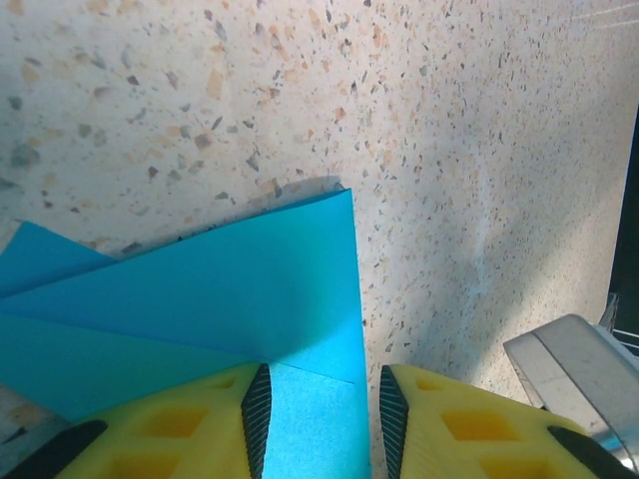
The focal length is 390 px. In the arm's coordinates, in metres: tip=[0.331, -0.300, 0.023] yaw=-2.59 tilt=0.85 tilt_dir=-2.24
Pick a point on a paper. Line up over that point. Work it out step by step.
Paper: pixel (230, 289)
Spot straight below the gripper: (288, 362)
Error right in the image ≈ -0.017 m
Error up in the image ≈ 0.024 m
Image right, in the arm's axes = (cos(yaw), sin(yaw)) = (cos(-2.59), sin(-2.59)) = (-0.852, -0.524)
Image up, in the arm's axes = (-sin(yaw), cos(yaw)) = (0.524, -0.852)
Move = error right × image right + error up × image up = -0.017 × (-0.852, -0.524) + 0.024 × (0.524, -0.852) = (0.027, -0.012) m
Target = tip + move = (0.331, -0.300) + (0.027, -0.012) = (0.358, -0.312) m
Length of the move = √(0.027² + (-0.012)²) = 0.030 m
Lined up to begin with (within 0.02 m)? 0.030 ≥ 0.02, so no
